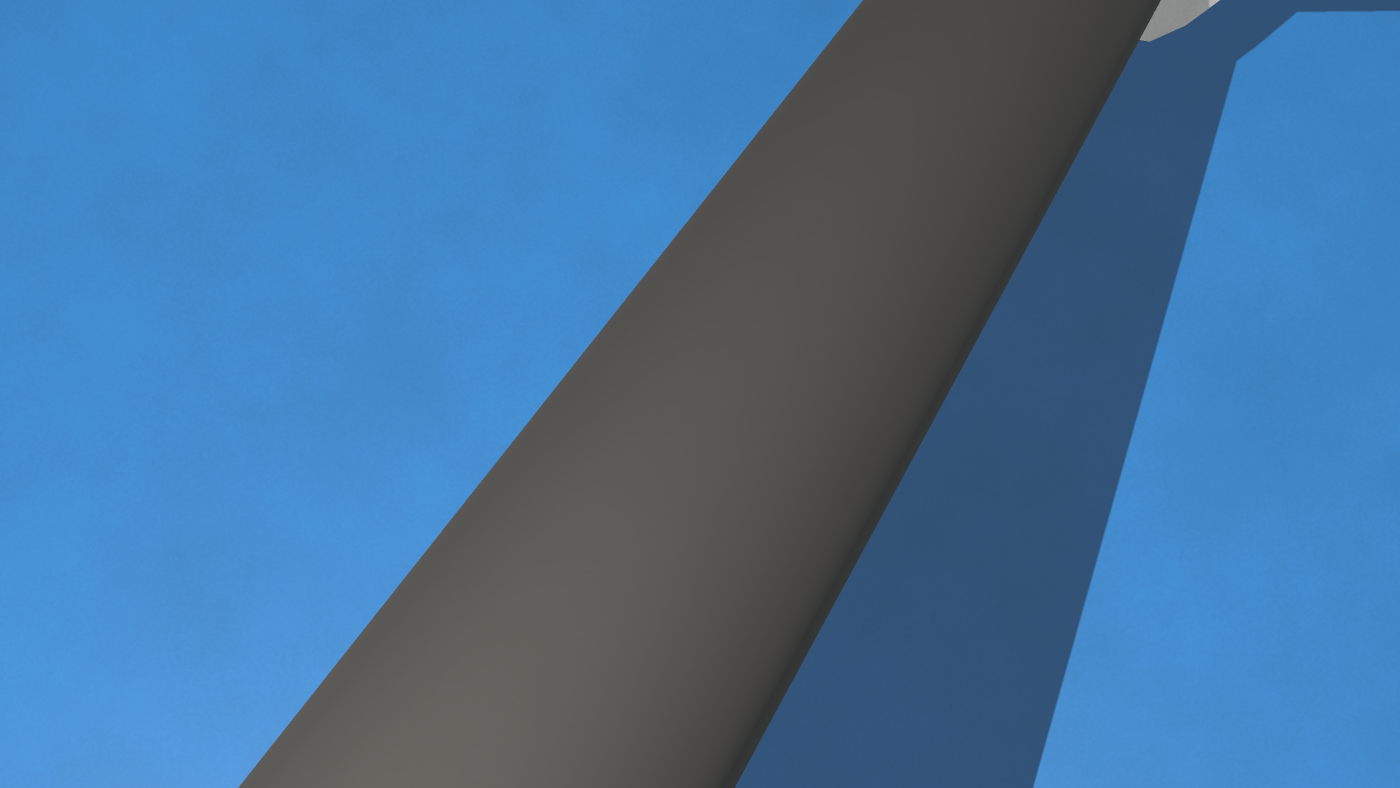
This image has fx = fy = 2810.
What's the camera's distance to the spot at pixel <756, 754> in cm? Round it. 59
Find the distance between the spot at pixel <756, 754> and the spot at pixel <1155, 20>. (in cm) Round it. 17
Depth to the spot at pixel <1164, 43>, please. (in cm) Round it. 66
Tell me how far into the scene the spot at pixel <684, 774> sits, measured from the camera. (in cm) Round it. 28
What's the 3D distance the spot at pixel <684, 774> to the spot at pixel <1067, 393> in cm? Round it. 36
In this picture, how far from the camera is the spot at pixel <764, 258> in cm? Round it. 35
